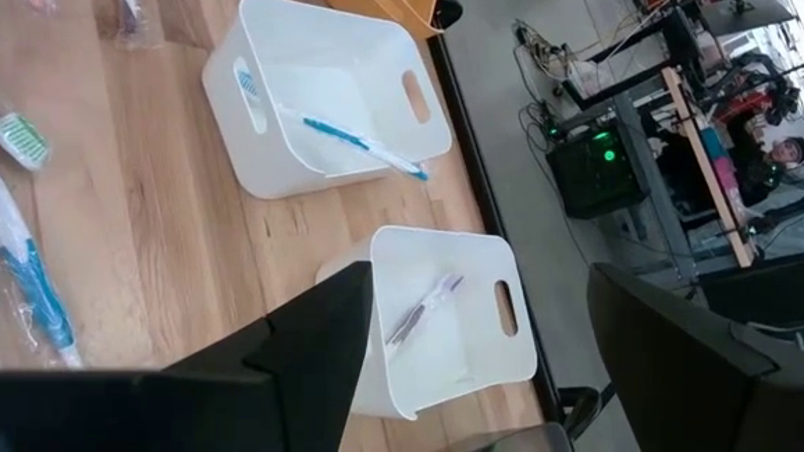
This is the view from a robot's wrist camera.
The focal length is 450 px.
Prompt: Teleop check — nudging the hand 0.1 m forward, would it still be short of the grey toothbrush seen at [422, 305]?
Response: yes

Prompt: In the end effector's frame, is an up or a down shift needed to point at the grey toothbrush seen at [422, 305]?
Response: It's down in the gripper's frame.

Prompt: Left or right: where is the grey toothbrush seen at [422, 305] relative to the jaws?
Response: The answer is left.

